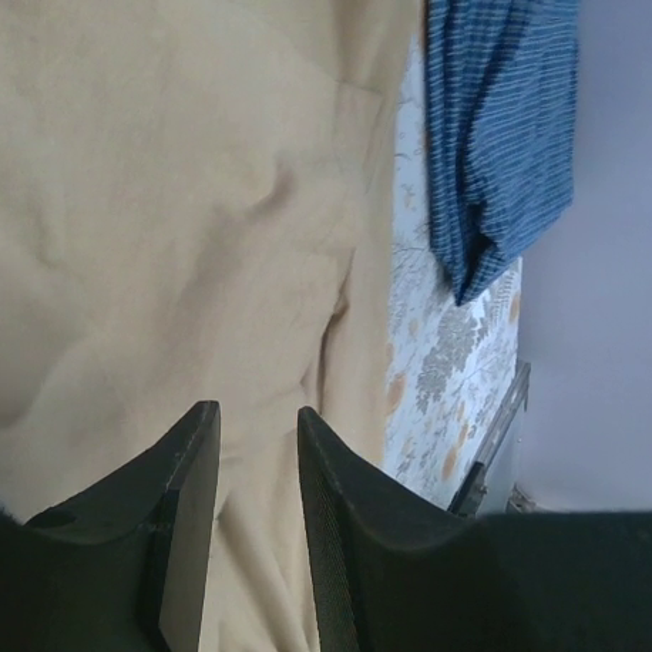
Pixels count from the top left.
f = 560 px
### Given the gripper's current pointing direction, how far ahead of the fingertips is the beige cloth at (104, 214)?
about 0.065 metres

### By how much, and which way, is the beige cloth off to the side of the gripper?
0.049 metres left

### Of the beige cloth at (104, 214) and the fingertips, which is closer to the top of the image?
the beige cloth at (104, 214)

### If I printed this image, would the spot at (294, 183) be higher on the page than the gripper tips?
yes

